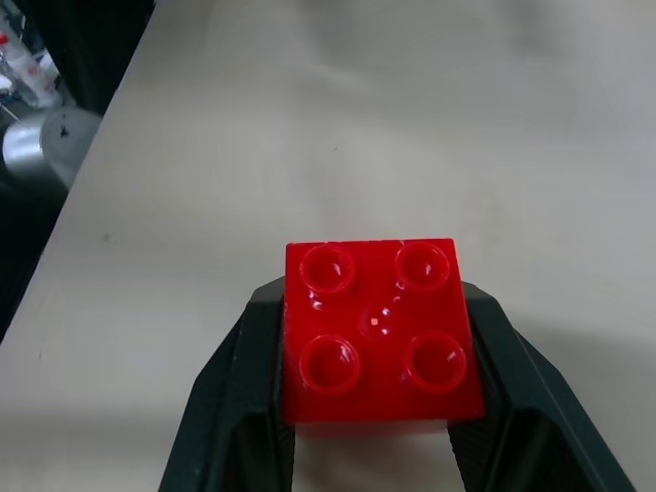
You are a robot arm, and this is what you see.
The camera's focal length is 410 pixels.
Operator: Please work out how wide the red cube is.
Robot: It's about 3.2 centimeters across.
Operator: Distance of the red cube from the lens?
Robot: Depth: 6.8 centimeters.
